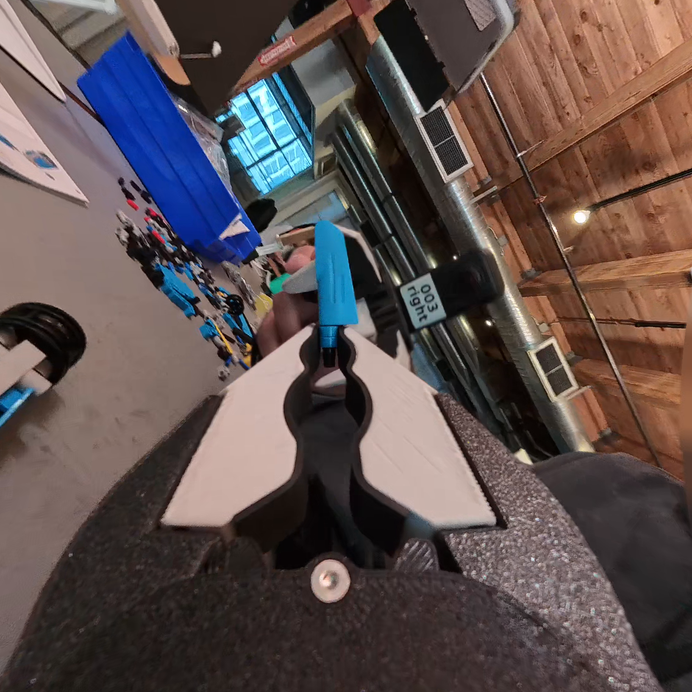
Q: How far is pixel (158, 498) from me, looking through this camera in centimetres? A rough figure will do. Leave out the unit.
A: 6
Q: Is pixel (642, 2) set back farther from the camera than pixel (222, 377)?
A: Yes
Q: Next, the distance between pixel (529, 164) and pixel (646, 391). Measure in centimetres. A rough figure will do. Leave out the unit.
A: 244
